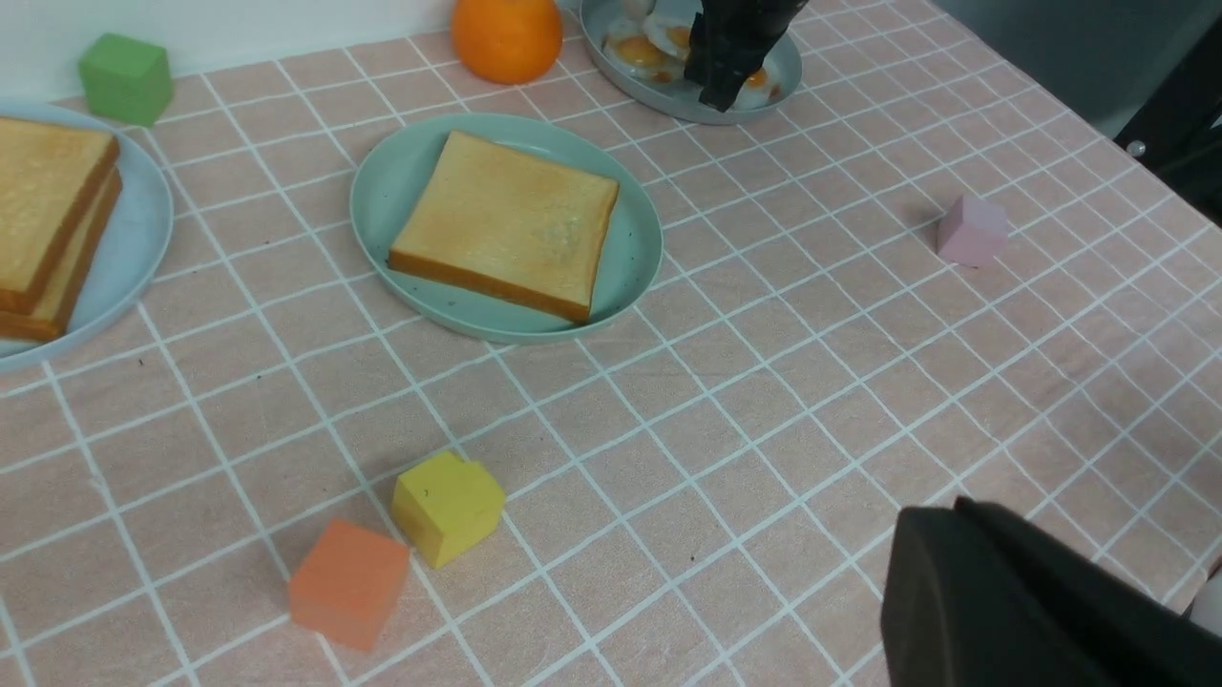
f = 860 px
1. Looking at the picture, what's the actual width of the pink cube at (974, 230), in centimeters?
4.8
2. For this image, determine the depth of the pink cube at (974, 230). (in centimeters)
63.8
